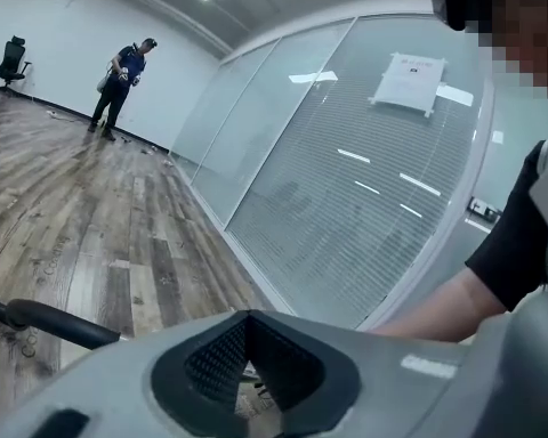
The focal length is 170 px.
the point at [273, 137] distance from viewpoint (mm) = 1271
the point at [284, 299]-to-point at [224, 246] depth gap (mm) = 272
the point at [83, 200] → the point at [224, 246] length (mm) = 907
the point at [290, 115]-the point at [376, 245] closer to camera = point at [376, 245]
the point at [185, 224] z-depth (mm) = 1092
